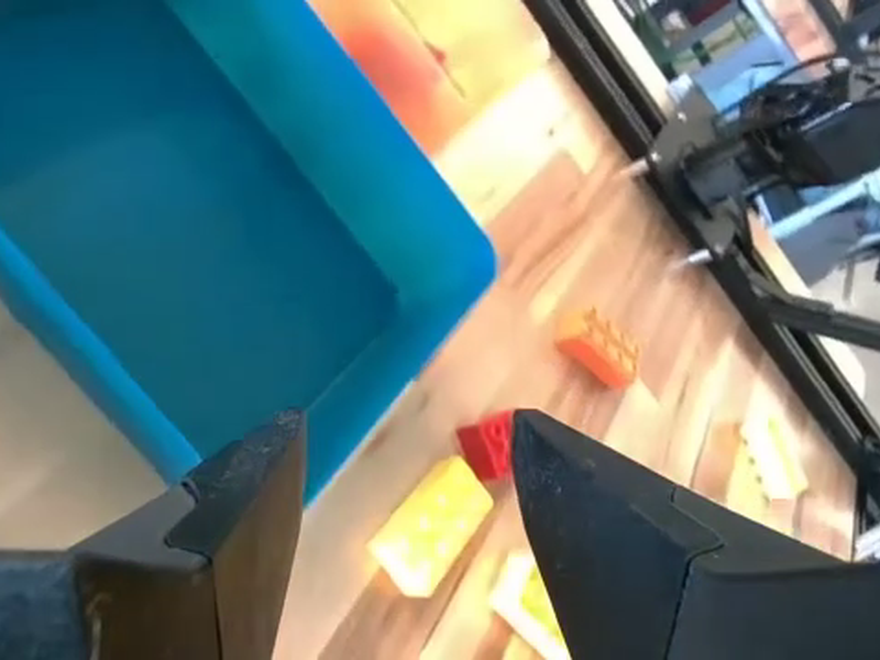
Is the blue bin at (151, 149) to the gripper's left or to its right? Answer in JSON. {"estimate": "left"}
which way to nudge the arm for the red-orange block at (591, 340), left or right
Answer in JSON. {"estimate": "right"}
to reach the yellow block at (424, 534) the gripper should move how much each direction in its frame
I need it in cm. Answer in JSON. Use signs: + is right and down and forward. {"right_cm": 2, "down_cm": 13, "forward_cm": 14}
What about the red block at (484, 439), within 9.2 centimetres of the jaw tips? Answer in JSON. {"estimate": false}
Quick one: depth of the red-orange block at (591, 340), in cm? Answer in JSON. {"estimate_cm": 40}
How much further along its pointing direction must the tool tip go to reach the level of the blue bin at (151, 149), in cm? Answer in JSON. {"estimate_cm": 20}
